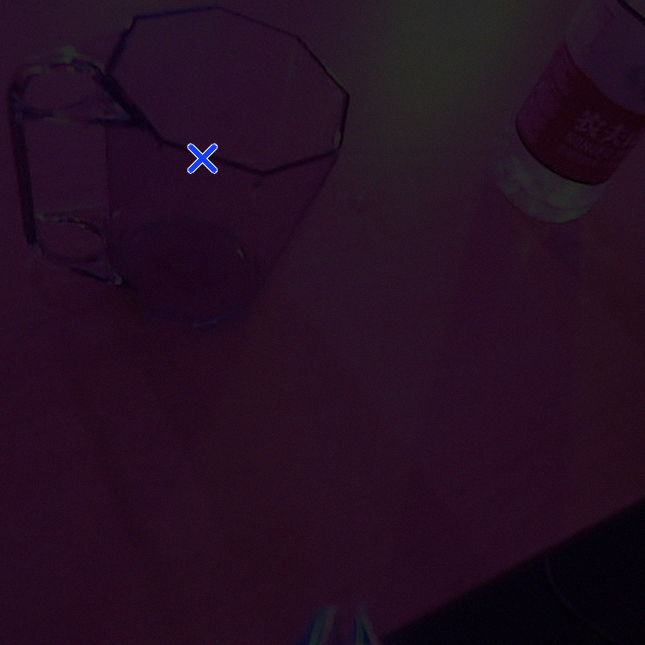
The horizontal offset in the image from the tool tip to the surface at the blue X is 6.0 cm to the left.
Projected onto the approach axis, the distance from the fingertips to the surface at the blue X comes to 17.5 cm.
